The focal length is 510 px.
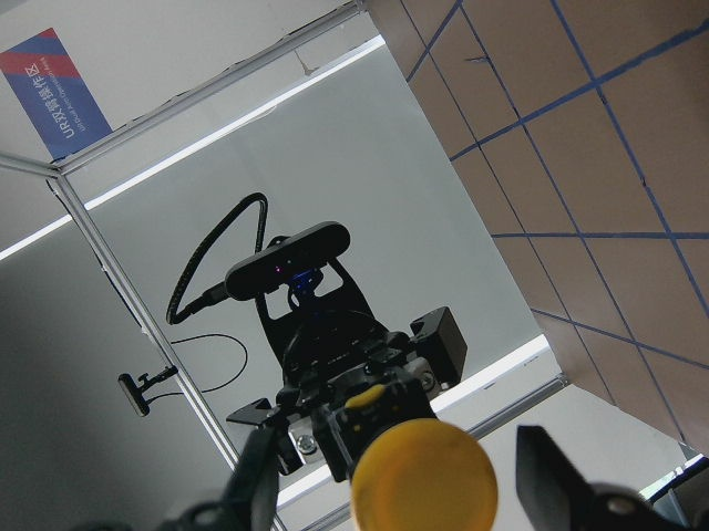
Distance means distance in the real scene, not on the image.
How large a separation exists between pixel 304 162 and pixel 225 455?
4.566ft

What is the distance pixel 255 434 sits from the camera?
15.3cm

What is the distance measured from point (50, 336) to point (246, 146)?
1187mm

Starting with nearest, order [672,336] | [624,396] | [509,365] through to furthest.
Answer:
[672,336], [624,396], [509,365]

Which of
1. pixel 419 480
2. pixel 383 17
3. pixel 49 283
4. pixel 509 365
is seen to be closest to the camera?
pixel 419 480

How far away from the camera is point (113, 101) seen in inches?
91.77

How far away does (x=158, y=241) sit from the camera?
2318 millimetres

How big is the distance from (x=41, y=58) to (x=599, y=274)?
2484mm

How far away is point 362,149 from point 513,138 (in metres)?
1.426

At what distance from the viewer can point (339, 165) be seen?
7.716ft

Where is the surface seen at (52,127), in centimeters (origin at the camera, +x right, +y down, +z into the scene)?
(-137.1, -63.2, 232.0)

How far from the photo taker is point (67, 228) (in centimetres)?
218.7

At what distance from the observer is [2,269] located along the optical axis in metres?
2.183

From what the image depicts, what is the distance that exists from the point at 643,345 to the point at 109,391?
6.901 feet

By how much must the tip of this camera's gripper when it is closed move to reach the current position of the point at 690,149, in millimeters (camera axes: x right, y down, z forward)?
(378, -195, 437)

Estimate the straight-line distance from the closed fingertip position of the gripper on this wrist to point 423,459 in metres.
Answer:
0.037

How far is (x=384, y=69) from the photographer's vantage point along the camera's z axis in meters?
2.335

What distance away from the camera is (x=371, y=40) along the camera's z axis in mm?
2339

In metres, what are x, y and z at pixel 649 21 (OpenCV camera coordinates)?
(0.317, -0.265, 0.551)

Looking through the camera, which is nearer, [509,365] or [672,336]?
[672,336]

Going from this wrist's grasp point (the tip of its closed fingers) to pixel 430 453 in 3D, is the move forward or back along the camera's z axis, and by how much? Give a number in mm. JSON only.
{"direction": "back", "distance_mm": 34}

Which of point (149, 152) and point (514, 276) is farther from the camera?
point (149, 152)

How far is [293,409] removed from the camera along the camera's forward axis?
0.241m

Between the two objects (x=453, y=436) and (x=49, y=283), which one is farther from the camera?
(x=49, y=283)

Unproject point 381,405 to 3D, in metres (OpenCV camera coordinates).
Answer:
(0.009, 0.046, 0.172)

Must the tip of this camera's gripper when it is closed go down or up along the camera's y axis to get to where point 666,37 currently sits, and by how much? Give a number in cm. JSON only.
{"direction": "up", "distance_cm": 30.3}

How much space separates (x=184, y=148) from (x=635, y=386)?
6.509 feet
